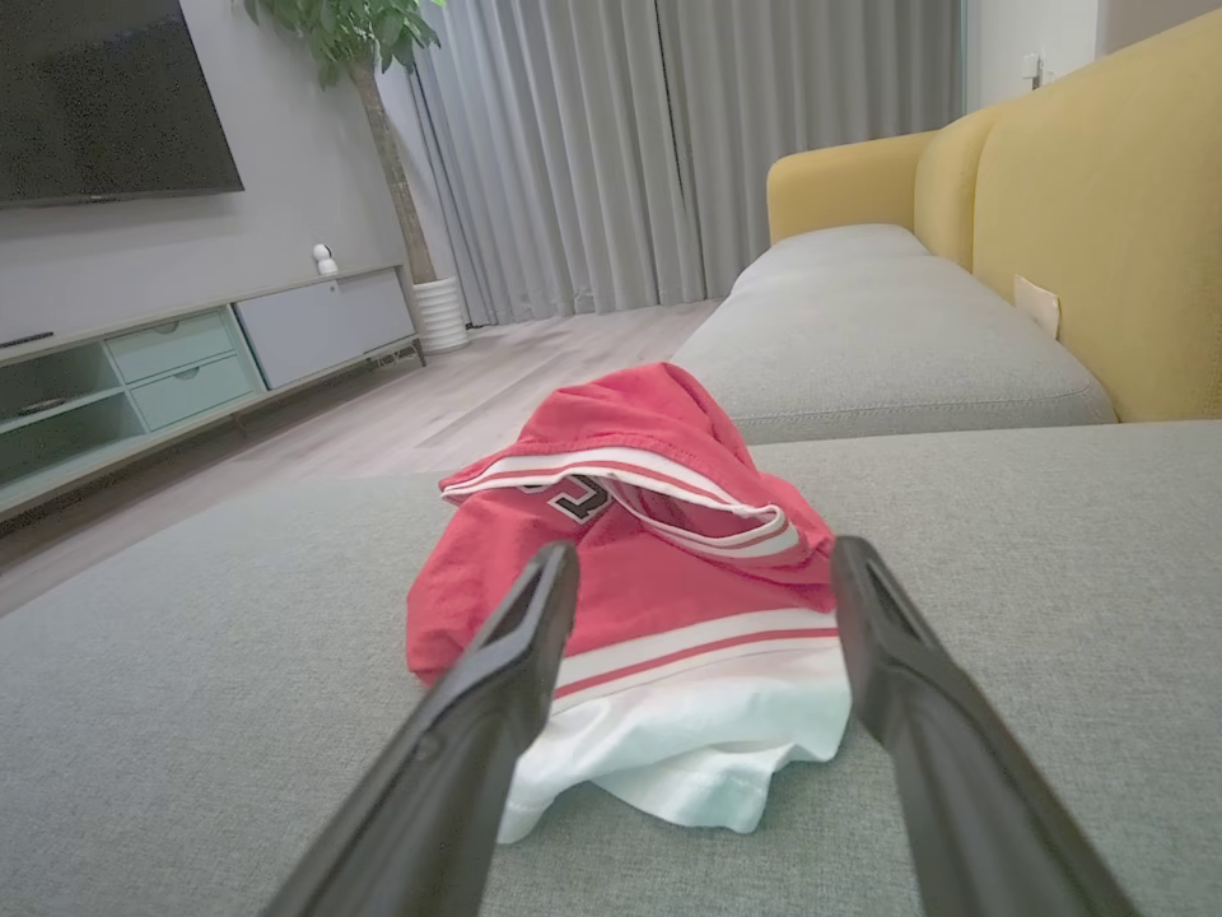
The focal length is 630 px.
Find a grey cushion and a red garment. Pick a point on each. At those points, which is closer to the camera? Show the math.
Grey cushion: at (856, 345), depth: about 77.9 cm
Red garment: at (629, 479), depth: about 24.2 cm
Compare the depths: 24.2 < 77.9
Answer: red garment
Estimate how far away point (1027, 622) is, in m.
0.260
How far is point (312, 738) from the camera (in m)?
0.268
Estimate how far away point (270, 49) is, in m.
2.712
